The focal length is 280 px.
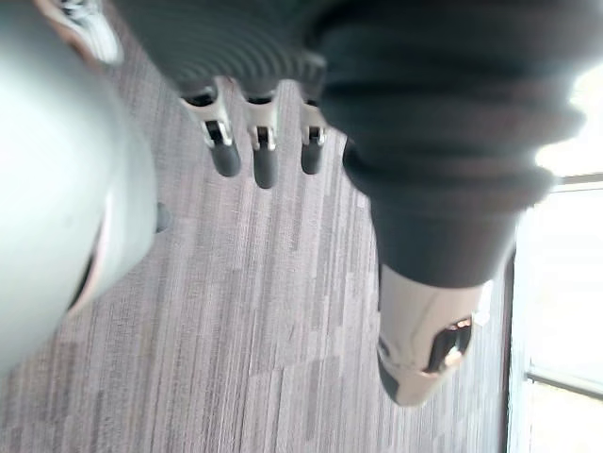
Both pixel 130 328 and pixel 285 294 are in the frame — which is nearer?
pixel 130 328

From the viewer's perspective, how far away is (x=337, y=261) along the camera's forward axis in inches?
34.73

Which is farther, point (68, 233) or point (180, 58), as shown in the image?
point (68, 233)

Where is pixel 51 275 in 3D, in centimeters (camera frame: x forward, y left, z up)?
(12.8, 11.5, -1.9)

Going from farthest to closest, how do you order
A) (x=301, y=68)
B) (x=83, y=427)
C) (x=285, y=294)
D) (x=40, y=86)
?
(x=285, y=294) > (x=83, y=427) > (x=40, y=86) > (x=301, y=68)

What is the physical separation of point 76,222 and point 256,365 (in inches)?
26.23

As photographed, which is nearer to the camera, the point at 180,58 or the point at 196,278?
the point at 180,58

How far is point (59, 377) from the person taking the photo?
473mm

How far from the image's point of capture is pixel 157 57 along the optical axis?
71 mm

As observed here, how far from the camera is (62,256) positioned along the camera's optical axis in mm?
130

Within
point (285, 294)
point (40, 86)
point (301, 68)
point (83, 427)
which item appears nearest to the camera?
point (301, 68)

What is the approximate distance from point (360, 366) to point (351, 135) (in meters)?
1.01

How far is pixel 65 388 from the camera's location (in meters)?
0.48

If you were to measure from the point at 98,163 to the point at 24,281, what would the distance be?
0.197 feet

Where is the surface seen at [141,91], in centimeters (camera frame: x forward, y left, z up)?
(54.4, 31.6, 27.1)

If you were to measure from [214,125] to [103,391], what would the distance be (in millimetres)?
597

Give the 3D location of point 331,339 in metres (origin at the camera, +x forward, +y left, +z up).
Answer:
(0.861, -0.070, -0.319)

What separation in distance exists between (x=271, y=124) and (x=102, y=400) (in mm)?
615

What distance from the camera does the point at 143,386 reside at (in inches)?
21.70

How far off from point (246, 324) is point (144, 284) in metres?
0.25

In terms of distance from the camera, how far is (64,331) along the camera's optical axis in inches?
18.82

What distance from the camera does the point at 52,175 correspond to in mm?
113

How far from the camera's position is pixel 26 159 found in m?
0.10
